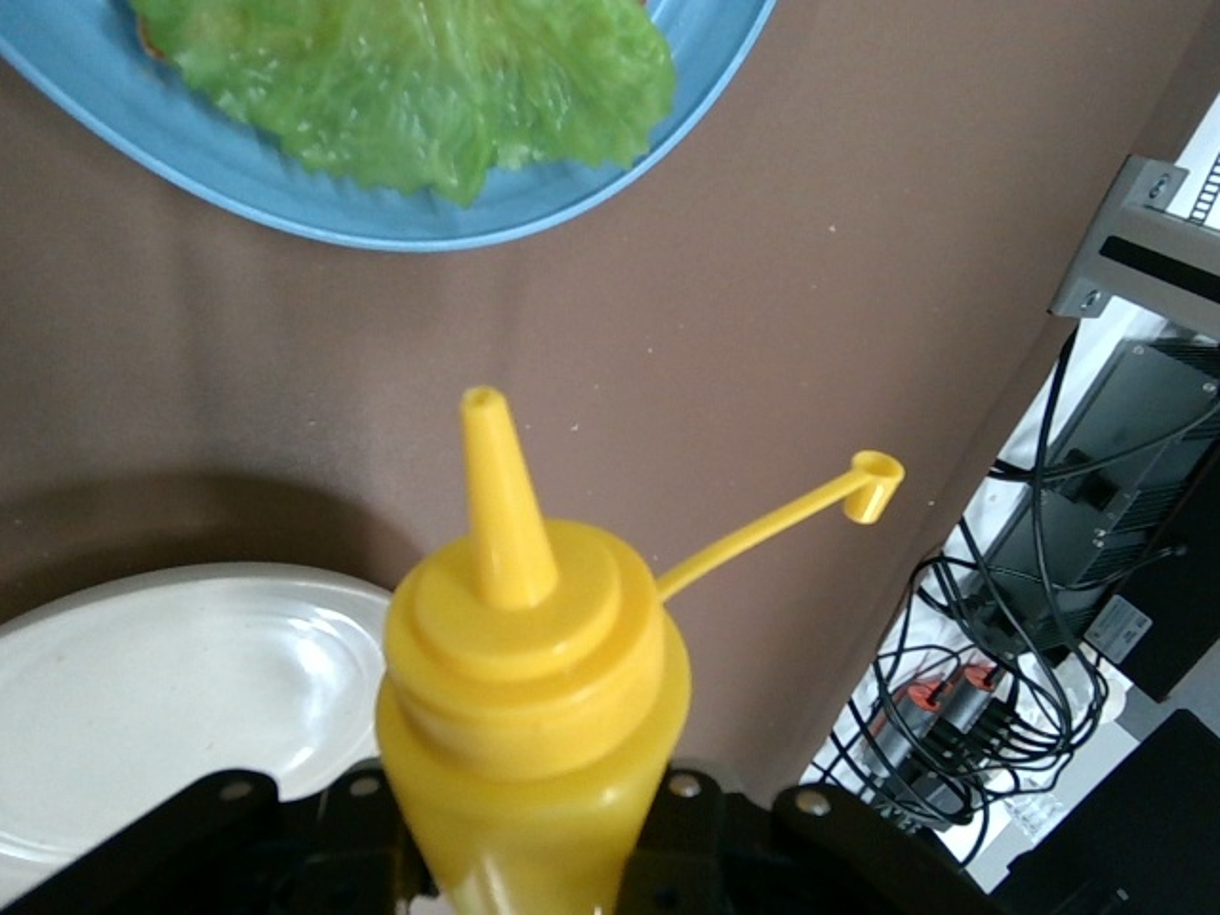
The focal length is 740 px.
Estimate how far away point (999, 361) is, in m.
0.411
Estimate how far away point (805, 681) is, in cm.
53.5
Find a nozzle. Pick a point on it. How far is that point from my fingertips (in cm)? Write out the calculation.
Where the fingertips would meet: at (566, 729), depth ≈ 16.4 cm
Nozzle: at (500, 477), depth ≈ 9.6 cm
Forward = object depth - fingertip depth = 9.6 - 16.4 = -6.8 cm
Right of the fingertips ≈ -0.4 cm
Down from the fingertips ≈ -5.8 cm
Distance = √(forward² + right² + down²) = √((-6.8)² + (-0.4)² + (-5.8)²) = 8.9 cm
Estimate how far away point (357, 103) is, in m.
0.166
